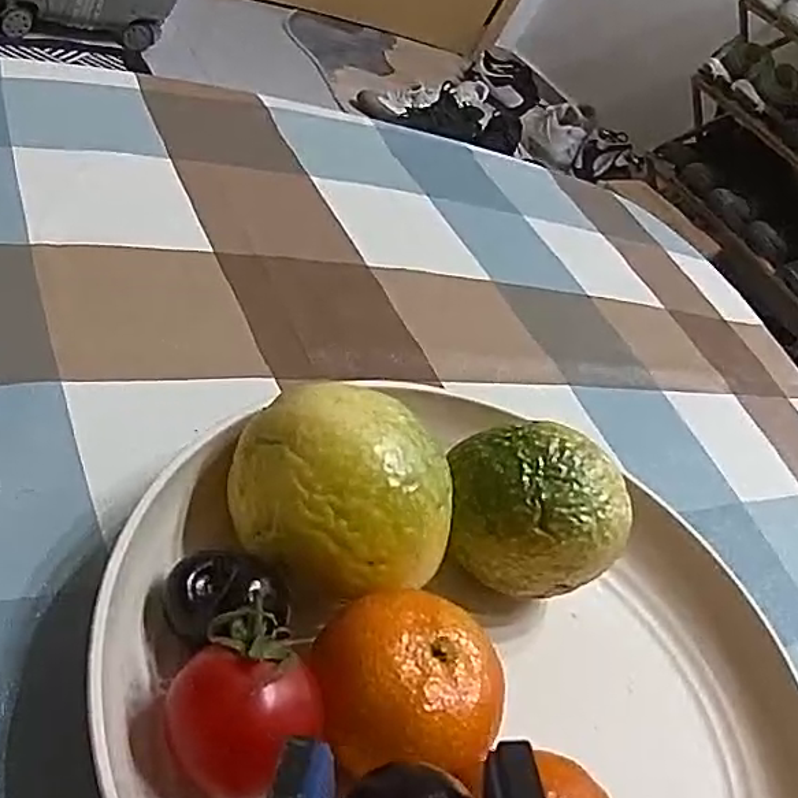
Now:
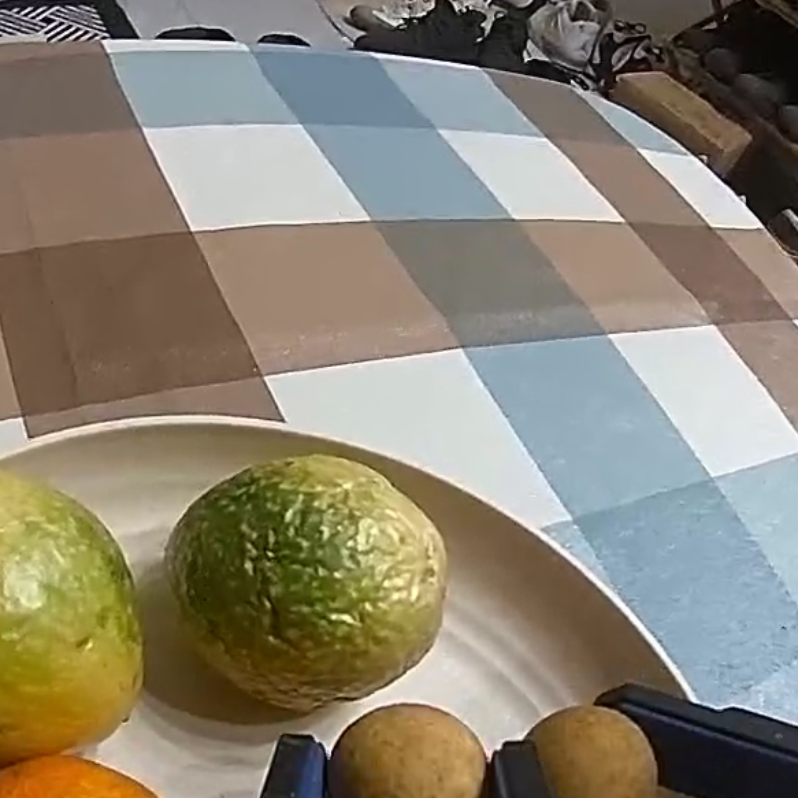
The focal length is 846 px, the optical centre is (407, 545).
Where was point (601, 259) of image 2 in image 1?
[652, 335]
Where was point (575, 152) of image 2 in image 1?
[623, 247]
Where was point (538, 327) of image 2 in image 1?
[617, 379]
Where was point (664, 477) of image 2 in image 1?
[711, 497]
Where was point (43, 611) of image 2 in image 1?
[425, 476]
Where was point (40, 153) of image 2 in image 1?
[235, 179]
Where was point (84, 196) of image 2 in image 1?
[280, 221]
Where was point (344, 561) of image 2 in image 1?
[588, 482]
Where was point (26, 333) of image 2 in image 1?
[262, 317]
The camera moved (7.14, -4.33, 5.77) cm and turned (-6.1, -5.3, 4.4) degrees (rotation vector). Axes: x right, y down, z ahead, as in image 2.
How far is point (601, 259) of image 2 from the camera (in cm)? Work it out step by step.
Same point in image 1: (652, 335)
Lens distortion: too large to triangulate
Estimated depth ≈ 32.0 cm
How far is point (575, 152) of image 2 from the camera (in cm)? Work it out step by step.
Same point in image 1: (623, 247)
Lens distortion: too large to triangulate
Estimated depth ≈ 37.2 cm
